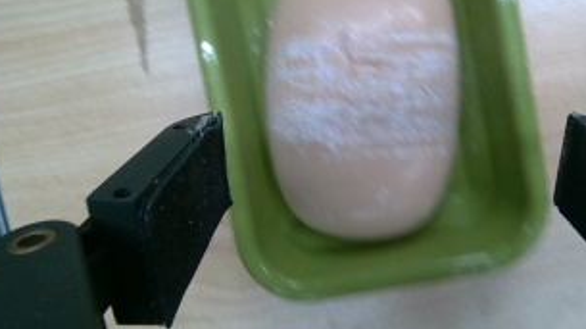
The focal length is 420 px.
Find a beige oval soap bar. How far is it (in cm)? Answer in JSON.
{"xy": [362, 85], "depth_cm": 11.6}
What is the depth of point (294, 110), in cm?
11.9
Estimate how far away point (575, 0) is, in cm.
14.8
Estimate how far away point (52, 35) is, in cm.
16.2
